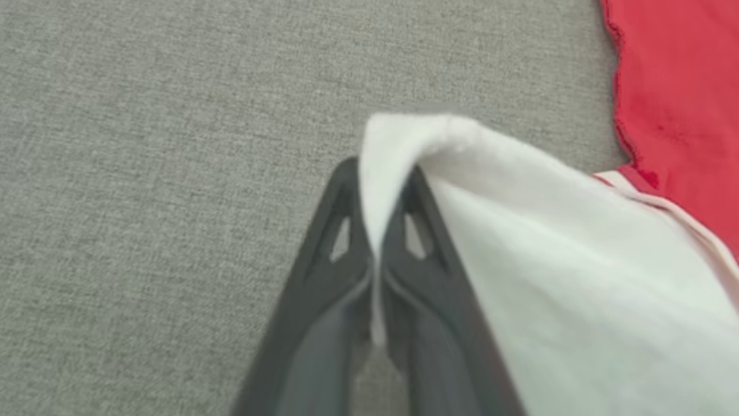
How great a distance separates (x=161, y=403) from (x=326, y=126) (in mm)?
96

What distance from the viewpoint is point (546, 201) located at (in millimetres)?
115

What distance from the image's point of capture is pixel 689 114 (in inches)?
9.17

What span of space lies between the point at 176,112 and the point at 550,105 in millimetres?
131

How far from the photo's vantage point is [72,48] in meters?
0.212

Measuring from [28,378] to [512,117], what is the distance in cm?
16.6

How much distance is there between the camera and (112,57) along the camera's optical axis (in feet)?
0.695

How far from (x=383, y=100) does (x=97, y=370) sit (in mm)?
120

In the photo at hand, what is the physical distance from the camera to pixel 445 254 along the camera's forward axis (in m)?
0.085

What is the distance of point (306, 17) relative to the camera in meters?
0.238

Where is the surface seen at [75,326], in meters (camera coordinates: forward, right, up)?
(0.167, -0.075, -0.030)

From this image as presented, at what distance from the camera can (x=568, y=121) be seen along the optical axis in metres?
0.229

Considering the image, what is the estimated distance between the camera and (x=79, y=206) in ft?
0.598

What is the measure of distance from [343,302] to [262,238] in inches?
4.46

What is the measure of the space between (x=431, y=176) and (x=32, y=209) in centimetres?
13.0

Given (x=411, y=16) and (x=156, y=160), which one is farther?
(x=411, y=16)

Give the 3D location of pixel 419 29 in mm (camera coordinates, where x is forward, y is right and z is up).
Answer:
(244, 19, 69)

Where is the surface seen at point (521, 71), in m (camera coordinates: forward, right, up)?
(0.239, 0.057, 0.052)

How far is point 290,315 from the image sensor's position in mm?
76
